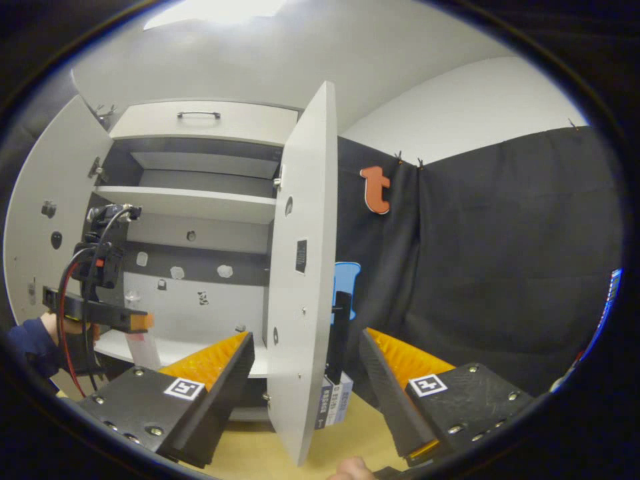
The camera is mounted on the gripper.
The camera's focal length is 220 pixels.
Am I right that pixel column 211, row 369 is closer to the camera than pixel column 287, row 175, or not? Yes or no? yes
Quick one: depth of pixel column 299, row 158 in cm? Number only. 32.0
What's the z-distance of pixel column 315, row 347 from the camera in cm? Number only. 18.8
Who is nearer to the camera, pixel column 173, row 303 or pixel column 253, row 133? pixel column 253, row 133
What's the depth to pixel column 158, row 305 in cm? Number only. 52.8
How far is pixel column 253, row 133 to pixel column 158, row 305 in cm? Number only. 66.5
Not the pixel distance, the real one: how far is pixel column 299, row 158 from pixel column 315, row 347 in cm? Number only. 30.1
